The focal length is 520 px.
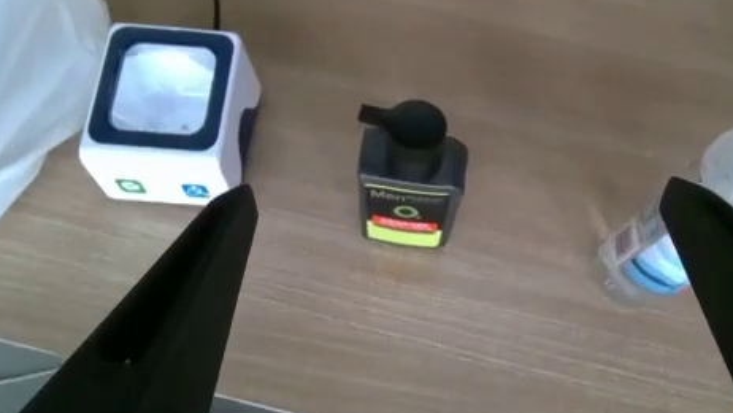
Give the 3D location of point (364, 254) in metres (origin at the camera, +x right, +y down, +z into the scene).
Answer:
(-0.001, 0.036, 0.386)

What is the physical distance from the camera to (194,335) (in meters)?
0.089

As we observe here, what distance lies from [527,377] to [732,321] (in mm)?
277

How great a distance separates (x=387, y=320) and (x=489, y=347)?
2.92 inches

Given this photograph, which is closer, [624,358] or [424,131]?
[424,131]

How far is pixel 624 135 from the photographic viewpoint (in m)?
0.426

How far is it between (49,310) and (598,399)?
0.381 metres

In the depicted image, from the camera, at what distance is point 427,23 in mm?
473

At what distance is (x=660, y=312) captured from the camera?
36.3 centimetres

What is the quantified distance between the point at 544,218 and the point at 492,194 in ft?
0.148

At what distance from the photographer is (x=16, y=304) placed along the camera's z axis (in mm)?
373

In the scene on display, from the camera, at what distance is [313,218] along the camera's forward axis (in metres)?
0.398

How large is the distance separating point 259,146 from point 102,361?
0.357 meters

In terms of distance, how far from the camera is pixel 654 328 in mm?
358

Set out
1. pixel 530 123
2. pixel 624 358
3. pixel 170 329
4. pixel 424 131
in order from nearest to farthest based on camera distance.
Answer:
pixel 170 329
pixel 424 131
pixel 624 358
pixel 530 123

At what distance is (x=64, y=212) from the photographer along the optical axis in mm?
400

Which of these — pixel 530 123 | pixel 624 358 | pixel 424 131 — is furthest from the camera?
pixel 530 123

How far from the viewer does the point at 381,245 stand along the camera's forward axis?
1.275 ft

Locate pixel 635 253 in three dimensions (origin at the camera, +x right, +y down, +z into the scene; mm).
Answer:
(173, 30, 317)

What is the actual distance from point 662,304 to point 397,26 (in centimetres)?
32.2

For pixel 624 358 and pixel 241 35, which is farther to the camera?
pixel 241 35

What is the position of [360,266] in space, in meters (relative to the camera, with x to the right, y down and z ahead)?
(-0.003, 0.044, 0.382)

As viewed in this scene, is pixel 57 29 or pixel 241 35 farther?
pixel 241 35
